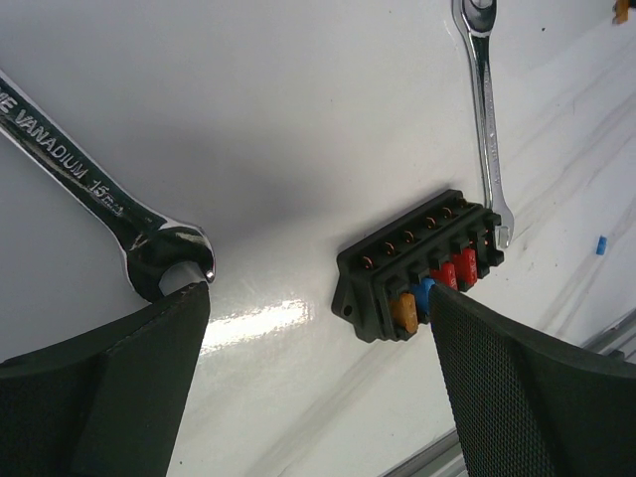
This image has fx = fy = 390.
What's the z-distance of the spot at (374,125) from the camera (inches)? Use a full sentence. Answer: The camera is separated from the spot at (374,125) by 7.5 inches.
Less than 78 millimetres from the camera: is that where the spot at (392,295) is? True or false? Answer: false
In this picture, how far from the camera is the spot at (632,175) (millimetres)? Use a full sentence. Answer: Relative to the camera, the spot at (632,175) sits at a depth of 422 millimetres.
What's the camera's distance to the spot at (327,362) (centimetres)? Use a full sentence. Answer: The distance from the camera to the spot at (327,362) is 20.1 centimetres.
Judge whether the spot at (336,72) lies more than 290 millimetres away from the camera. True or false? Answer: false
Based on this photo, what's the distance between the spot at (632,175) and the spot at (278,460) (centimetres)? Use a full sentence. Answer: The spot at (278,460) lies at a distance from the spot at (632,175) of about 46.7 centimetres.
